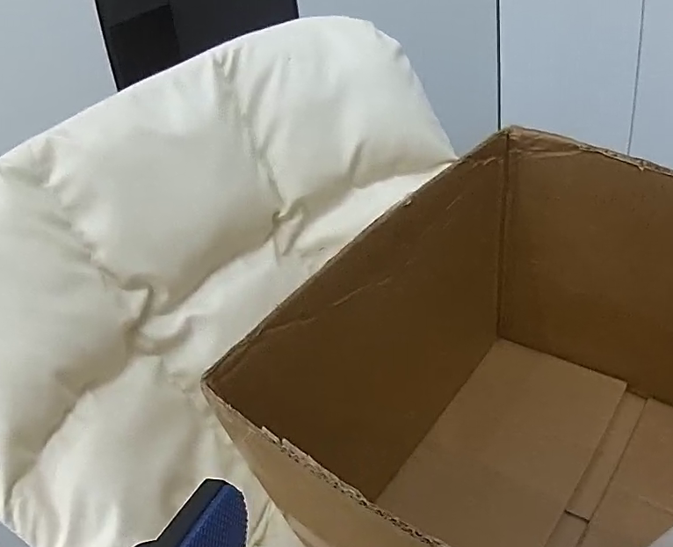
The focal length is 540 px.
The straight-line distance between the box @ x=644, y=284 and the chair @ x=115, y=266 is 38 centimetres.
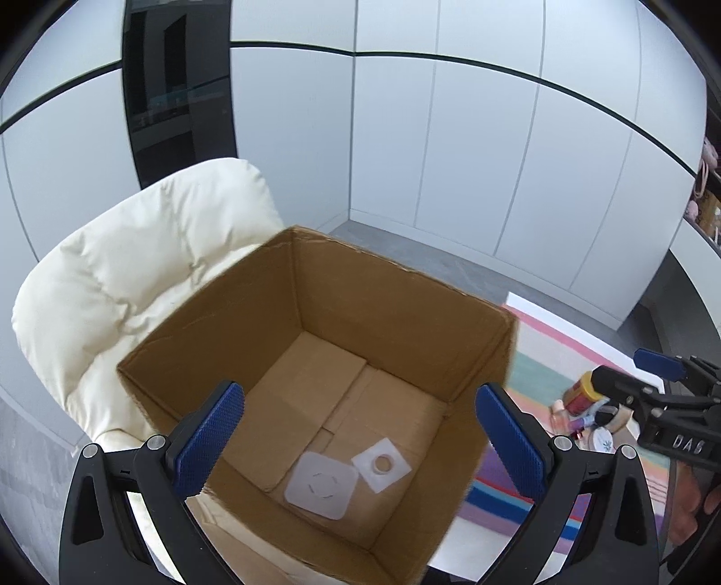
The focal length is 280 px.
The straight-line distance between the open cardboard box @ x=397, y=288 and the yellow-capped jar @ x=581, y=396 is 35 centimetres.
